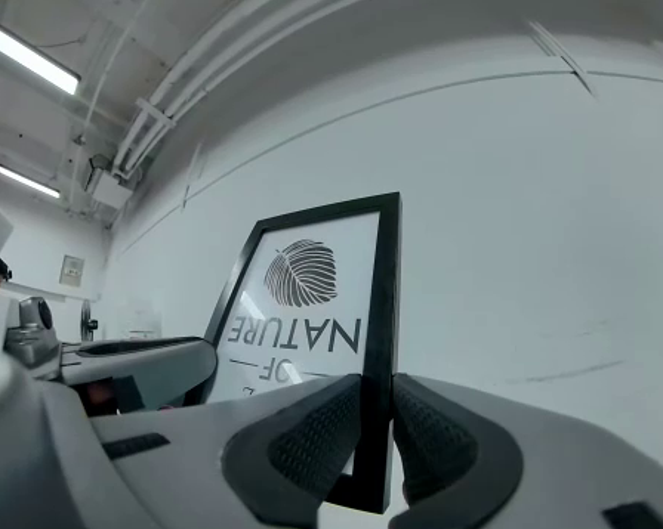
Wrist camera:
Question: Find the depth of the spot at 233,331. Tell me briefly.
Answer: From the viewpoint of this photo, the spot at 233,331 is 6.4 in away.

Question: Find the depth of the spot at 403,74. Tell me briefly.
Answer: From the viewpoint of this photo, the spot at 403,74 is 33.5 in away.

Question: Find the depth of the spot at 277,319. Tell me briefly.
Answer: From the viewpoint of this photo, the spot at 277,319 is 6.1 in away.

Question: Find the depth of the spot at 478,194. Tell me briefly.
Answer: From the viewpoint of this photo, the spot at 478,194 is 22.3 in away.

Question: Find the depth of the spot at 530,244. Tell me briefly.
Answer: From the viewpoint of this photo, the spot at 530,244 is 18.0 in away.

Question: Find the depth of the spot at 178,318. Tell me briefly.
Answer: From the viewpoint of this photo, the spot at 178,318 is 52.4 in away.

